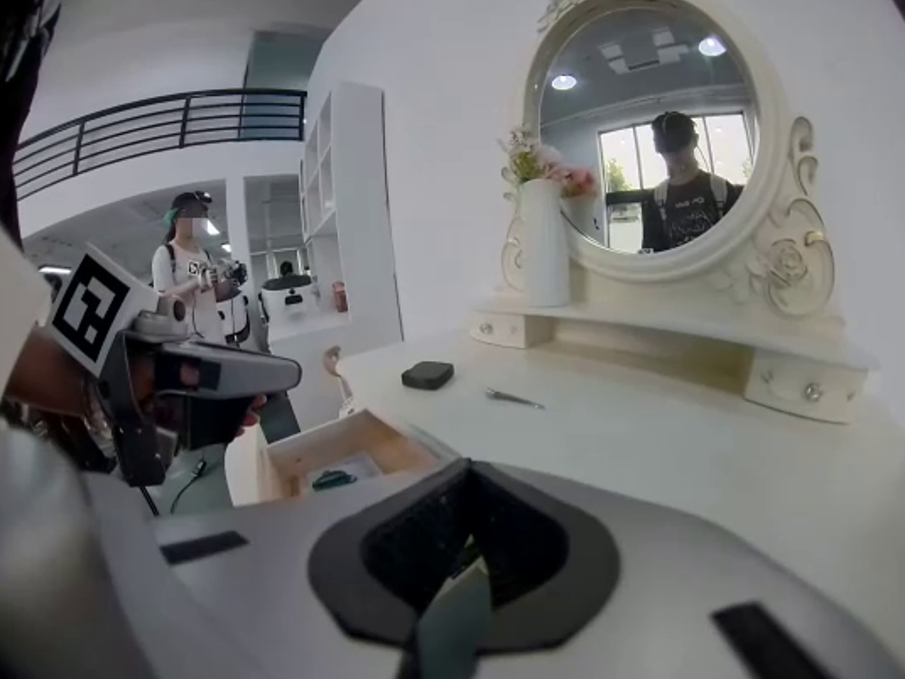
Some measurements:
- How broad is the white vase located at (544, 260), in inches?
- It measures about 3.3 inches.
